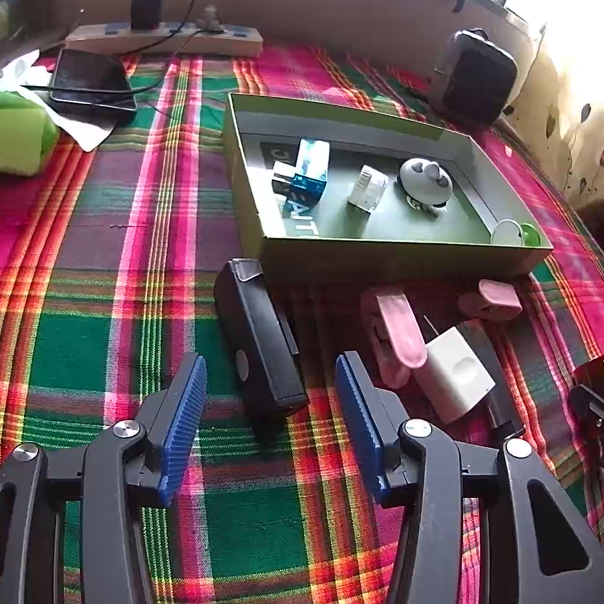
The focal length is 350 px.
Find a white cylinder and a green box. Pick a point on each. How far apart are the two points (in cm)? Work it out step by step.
White cylinder: at (368, 186), depth ≈ 21.0 cm
Green box: at (384, 256), depth ≈ 17.0 cm
Difference across the image ≈ 4.6 cm
Depth difference = 21.0 − 17.0 = 4.0 cm
Straight-line distance = √(difference across the image² + depth difference²) = √(4.6² + 4.0²) = 6.1 cm
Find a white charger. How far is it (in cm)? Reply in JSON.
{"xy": [455, 379], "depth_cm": 14.1}
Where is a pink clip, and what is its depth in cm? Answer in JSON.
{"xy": [392, 333], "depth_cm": 14.7}
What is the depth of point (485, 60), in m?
0.336
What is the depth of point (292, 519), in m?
0.111
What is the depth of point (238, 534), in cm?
10.4
